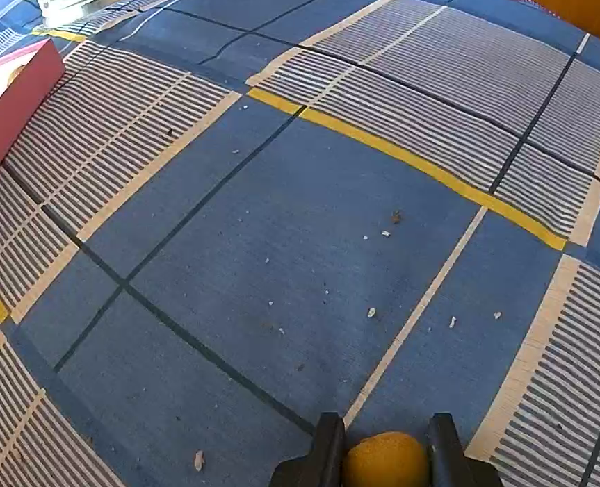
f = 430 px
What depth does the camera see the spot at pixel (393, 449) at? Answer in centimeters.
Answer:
Roughly 10.0 cm.
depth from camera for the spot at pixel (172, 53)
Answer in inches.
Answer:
Roughly 9.5 in.
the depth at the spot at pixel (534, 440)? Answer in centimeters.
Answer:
Roughly 10.6 cm.
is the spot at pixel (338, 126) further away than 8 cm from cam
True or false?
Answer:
True.
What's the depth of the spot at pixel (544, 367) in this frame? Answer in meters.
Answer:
Roughly 0.119 m.
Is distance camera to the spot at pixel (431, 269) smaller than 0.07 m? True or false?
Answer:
False.
